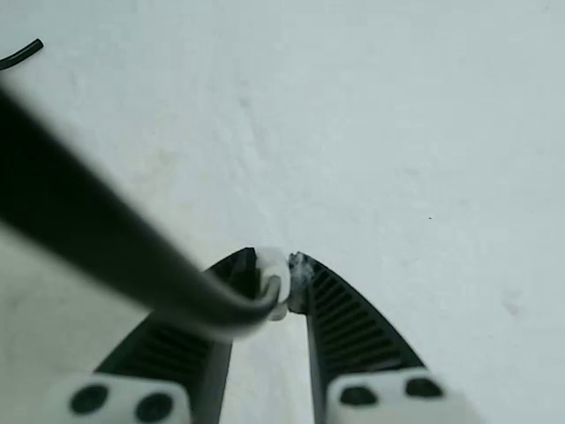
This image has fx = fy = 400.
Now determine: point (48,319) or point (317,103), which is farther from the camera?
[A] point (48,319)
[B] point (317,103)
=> B
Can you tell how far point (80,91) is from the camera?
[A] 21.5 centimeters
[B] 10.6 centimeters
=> A
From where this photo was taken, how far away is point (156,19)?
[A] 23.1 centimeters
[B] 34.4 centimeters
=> A
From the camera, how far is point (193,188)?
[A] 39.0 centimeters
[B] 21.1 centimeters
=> B
